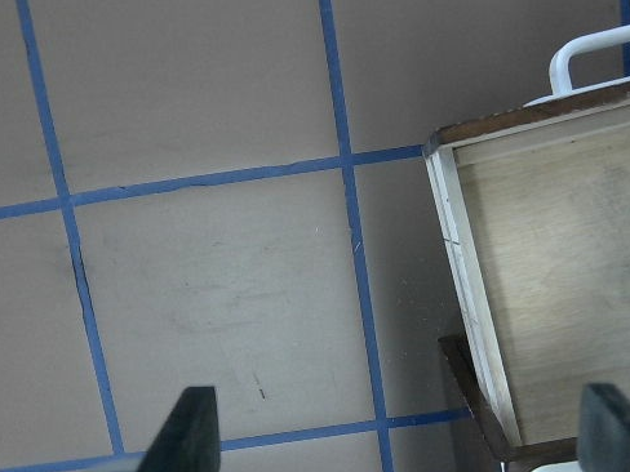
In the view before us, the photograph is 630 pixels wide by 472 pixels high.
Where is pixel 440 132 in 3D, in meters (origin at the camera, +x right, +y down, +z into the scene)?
(0.069, -0.057, 0.326)

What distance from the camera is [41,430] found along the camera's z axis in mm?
556

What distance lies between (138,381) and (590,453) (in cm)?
47.3

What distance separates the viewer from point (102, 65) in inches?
19.93

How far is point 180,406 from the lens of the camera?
0.439 ft

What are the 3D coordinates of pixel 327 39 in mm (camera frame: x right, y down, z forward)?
(10, -160, 493)

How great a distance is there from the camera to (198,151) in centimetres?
51.2

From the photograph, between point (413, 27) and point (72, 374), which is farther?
point (72, 374)

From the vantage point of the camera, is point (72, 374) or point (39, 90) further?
point (72, 374)

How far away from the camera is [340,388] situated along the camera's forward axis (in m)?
0.53

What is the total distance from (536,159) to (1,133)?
1.398 feet

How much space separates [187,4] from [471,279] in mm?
318

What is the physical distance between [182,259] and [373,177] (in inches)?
7.00

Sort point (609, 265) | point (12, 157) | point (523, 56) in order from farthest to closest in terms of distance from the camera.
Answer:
point (12, 157) → point (523, 56) → point (609, 265)

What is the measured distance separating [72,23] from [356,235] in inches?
11.31

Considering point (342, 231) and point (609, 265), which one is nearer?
point (609, 265)

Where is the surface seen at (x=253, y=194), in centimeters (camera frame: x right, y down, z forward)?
(-5.1, -3.5, 51.4)

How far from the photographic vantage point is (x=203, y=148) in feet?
1.68

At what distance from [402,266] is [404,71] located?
0.16 m

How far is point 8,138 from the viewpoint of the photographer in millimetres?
519

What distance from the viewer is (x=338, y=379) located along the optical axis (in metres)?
0.53

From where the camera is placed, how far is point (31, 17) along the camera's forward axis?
1.654ft

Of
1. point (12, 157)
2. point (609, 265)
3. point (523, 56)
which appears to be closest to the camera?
point (609, 265)
